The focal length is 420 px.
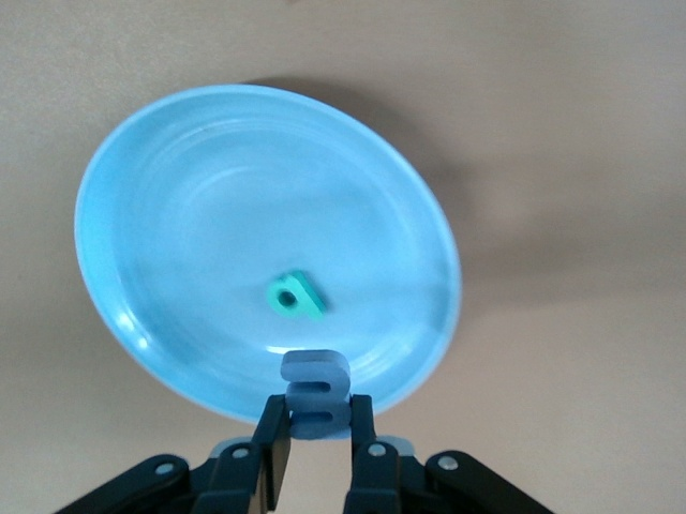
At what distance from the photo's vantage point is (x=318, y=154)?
0.193 metres

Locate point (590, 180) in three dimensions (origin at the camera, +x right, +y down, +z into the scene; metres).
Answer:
(0.111, -0.037, 0.188)

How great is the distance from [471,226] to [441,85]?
68 millimetres

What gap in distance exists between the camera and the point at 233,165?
203mm

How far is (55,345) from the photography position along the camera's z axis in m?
0.289

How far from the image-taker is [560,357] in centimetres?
23.6

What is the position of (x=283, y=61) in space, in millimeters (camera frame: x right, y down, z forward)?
(-28, -88, 182)

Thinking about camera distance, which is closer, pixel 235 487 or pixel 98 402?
pixel 235 487

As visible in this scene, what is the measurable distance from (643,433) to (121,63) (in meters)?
0.355

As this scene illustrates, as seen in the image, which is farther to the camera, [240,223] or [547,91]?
[240,223]

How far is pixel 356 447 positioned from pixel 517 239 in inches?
5.28

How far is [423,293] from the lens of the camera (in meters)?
0.214

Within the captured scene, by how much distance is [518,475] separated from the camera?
287 millimetres

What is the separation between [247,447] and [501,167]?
0.157 metres

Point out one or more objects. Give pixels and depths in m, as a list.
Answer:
- blue plate (140,214): 0.218 m

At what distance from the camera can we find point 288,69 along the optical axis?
183 millimetres

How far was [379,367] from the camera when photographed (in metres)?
0.241

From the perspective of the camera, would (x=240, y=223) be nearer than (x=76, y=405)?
Yes
